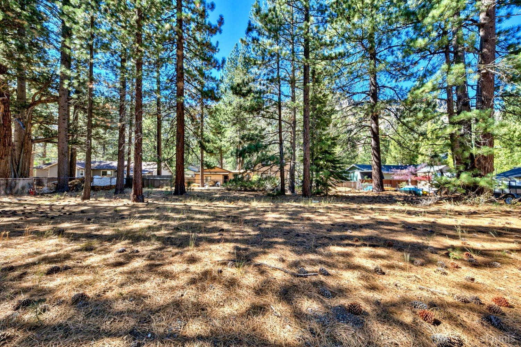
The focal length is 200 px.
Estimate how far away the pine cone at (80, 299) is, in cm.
151.0
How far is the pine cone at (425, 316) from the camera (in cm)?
134.4
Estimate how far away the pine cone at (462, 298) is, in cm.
153.8
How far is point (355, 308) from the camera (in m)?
1.448
